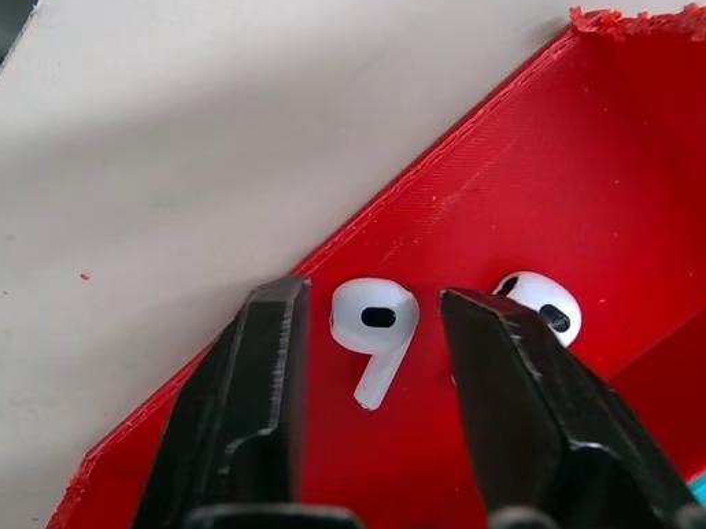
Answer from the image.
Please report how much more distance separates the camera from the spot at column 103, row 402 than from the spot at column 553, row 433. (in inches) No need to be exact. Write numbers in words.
Two inches.
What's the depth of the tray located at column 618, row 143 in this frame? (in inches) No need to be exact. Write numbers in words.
Four inches.
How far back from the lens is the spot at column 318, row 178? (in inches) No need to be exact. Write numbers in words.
Four inches.
